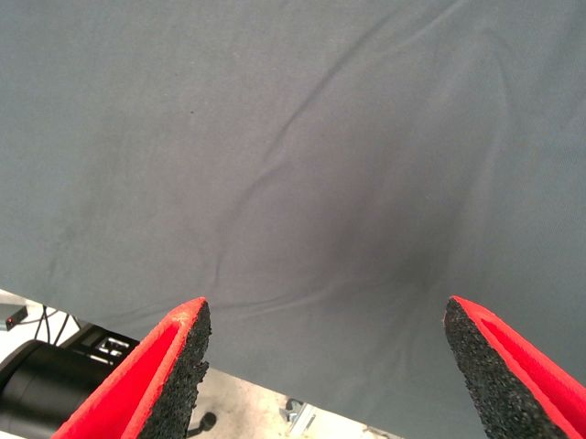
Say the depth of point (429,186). 23.7 cm.
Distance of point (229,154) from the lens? 23.4 cm.
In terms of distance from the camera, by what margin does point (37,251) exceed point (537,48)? 5.6 cm.
